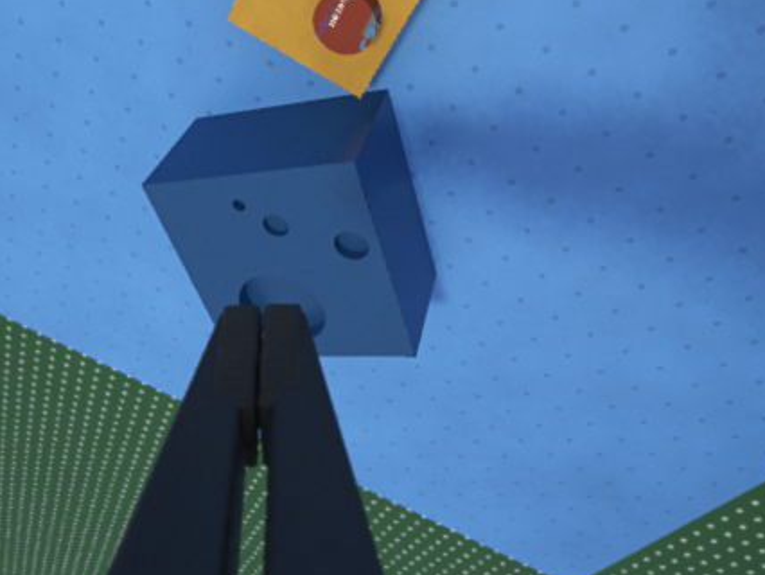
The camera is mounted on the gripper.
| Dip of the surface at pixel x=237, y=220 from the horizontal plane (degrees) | 1 |
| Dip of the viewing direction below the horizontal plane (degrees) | 45 |
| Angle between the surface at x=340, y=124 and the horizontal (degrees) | 90 |
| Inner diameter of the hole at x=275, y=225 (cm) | 1 |
